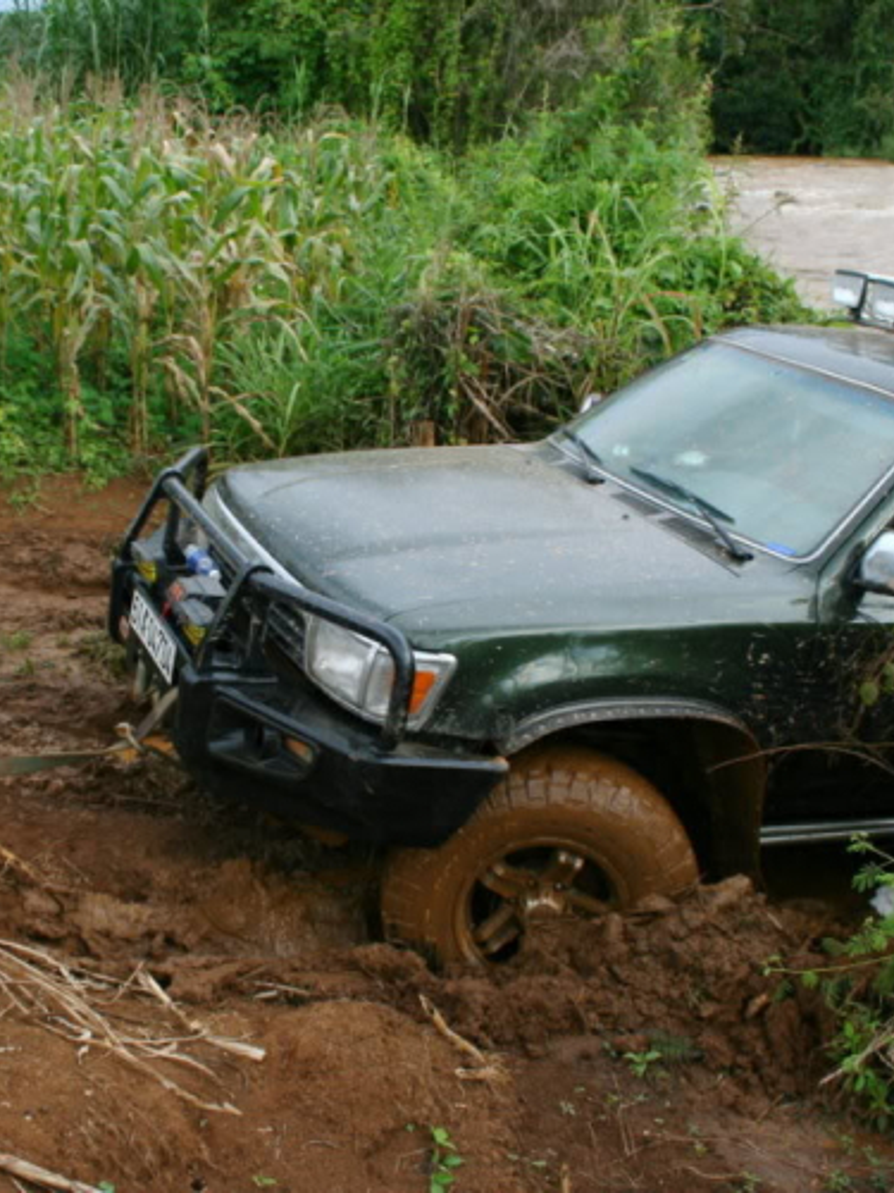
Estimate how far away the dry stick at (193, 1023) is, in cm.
347.8
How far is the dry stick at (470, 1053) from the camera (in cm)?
352.3
